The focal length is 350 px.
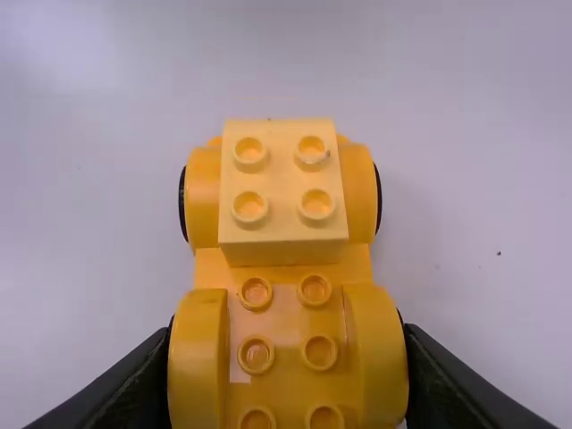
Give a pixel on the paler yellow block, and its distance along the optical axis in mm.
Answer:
(282, 192), 89 mm

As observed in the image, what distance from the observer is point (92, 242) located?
5.11 inches

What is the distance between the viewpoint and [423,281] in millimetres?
116

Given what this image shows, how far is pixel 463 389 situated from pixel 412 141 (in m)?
0.102

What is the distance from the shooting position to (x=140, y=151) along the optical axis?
0.482ft

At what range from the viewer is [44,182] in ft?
0.469

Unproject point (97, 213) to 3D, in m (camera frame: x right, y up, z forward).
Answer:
(-0.073, 0.002, 0.135)

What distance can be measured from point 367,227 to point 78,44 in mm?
178

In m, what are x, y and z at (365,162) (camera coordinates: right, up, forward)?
(0.023, 0.017, 0.104)

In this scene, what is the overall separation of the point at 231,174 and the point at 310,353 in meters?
0.050

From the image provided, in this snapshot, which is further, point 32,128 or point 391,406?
point 32,128

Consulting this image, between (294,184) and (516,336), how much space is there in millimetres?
84

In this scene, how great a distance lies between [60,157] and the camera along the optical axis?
0.148 meters

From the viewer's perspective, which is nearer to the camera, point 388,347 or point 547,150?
point 388,347

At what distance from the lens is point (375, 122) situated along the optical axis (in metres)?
0.146

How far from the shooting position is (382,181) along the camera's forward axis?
134mm

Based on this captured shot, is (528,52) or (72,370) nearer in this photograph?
(72,370)

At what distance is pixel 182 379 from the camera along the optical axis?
0.254 feet
